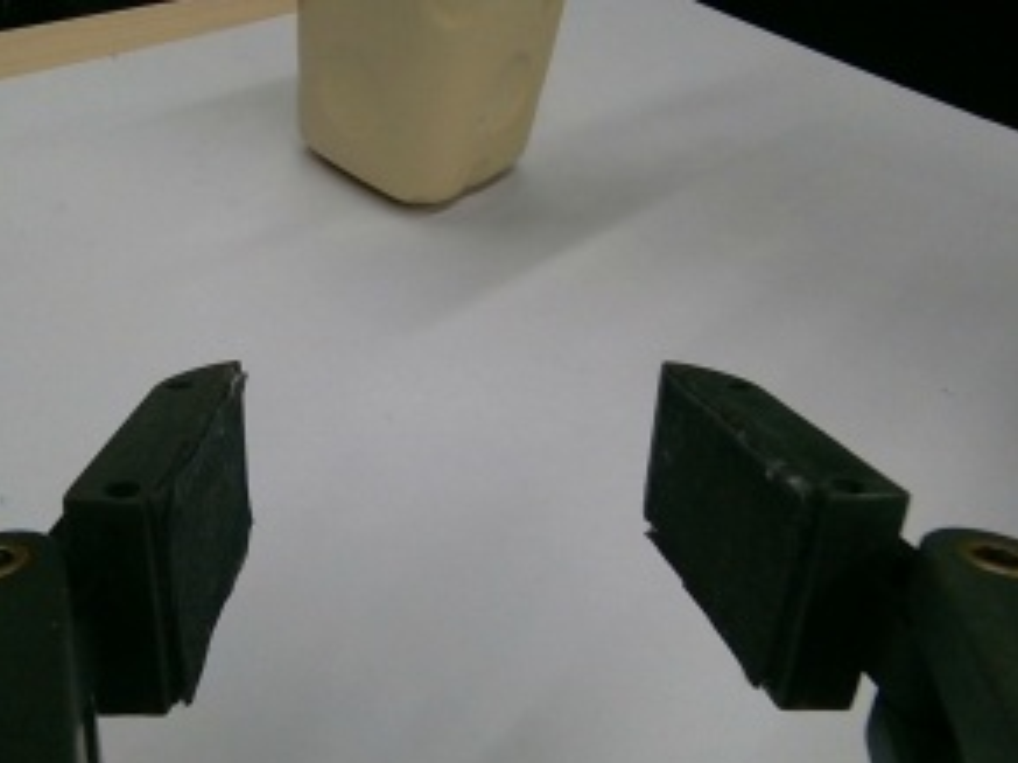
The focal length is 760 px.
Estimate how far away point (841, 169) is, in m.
0.386
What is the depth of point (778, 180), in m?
0.368
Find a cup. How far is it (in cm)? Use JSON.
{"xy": [432, 89], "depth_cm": 26.9}
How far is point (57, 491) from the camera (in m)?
0.202
